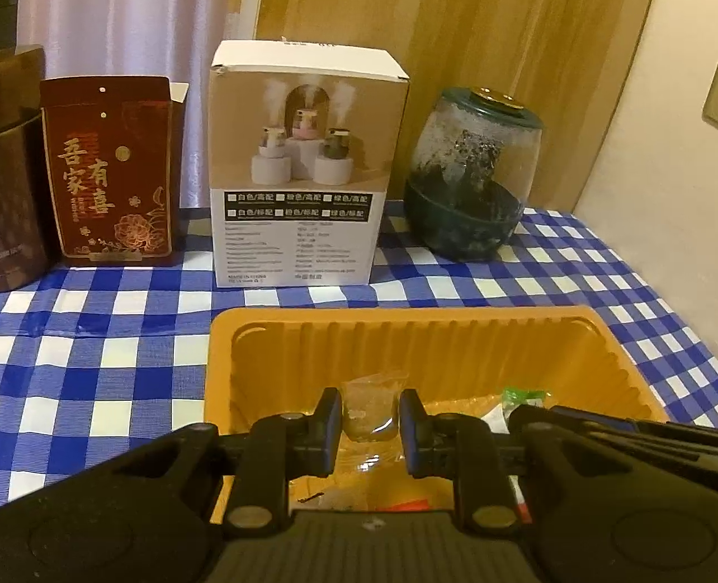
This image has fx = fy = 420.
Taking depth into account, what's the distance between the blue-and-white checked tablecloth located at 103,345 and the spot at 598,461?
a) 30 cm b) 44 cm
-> a
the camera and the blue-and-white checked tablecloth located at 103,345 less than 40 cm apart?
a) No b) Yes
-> b
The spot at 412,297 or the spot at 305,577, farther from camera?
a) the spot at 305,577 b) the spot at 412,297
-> b
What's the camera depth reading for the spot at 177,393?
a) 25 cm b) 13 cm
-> a
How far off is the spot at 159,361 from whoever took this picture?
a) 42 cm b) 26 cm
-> b
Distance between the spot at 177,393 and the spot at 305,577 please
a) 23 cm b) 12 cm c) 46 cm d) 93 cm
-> a
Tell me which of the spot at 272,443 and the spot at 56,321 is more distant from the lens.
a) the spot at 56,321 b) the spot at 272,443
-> a
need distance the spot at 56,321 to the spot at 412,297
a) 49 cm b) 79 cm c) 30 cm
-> c
